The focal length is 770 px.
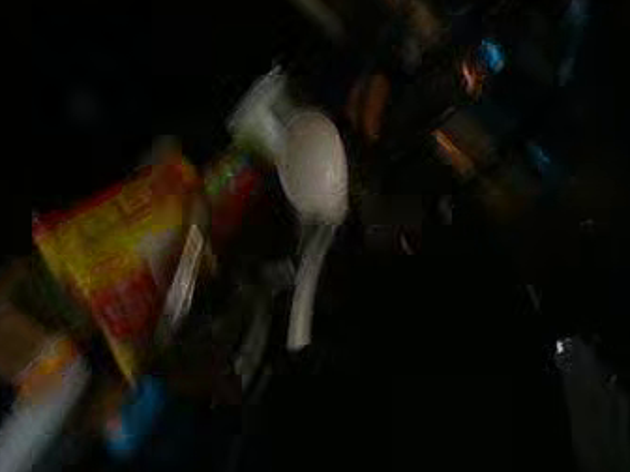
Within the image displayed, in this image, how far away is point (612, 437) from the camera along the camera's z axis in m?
0.086

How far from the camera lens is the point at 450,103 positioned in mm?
482

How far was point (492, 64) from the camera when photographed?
18.13 inches

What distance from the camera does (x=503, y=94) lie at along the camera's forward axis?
0.454 metres

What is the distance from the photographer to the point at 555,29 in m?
0.458

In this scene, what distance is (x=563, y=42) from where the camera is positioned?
0.450m
